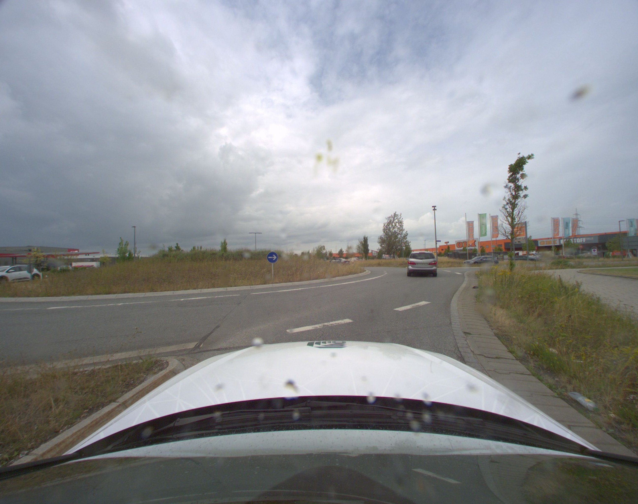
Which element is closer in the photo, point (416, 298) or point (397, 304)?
point (397, 304)

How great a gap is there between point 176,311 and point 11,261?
121497 millimetres

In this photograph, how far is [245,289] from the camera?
33.5 ft

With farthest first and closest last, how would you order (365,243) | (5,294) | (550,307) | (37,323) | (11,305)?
(365,243) → (5,294) → (11,305) → (37,323) → (550,307)

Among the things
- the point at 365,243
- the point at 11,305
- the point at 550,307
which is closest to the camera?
the point at 550,307

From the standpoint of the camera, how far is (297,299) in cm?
778

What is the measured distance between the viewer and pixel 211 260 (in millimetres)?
16036

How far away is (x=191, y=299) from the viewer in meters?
8.11

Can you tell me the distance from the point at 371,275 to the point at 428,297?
7829 millimetres

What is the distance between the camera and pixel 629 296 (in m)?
6.75

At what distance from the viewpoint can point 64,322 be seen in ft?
18.4

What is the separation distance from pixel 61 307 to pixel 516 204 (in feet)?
60.9

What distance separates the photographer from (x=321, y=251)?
7737 centimetres

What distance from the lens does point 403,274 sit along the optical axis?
1633 cm

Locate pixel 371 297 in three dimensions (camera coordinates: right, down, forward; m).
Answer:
(1.55, 1.50, 7.66)

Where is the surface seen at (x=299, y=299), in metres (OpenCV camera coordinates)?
(-0.77, 1.55, 7.67)

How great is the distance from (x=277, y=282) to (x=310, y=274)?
2.27 metres

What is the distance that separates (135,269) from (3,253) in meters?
110

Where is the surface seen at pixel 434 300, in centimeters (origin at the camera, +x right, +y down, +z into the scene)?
(331, 147, 713)

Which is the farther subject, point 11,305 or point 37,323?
point 11,305

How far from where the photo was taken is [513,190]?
1175 cm

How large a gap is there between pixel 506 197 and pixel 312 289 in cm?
1081

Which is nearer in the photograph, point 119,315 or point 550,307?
point 550,307
